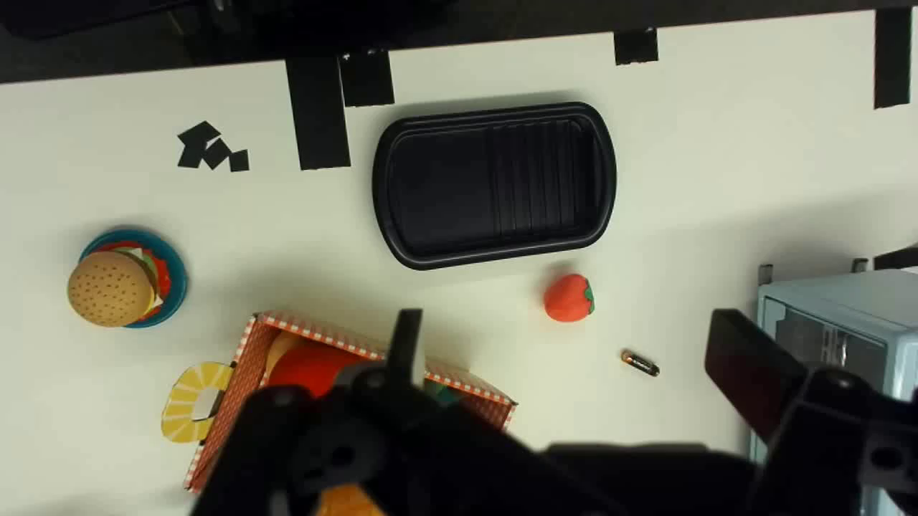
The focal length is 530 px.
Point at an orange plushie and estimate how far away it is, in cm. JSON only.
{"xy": [569, 294], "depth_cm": 56.4}
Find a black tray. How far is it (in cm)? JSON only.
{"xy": [495, 178], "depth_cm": 55.6}
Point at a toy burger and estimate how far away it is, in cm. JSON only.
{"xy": [129, 282], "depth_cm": 48.4}
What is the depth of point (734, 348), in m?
0.14
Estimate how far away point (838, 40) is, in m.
0.59
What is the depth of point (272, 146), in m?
0.53
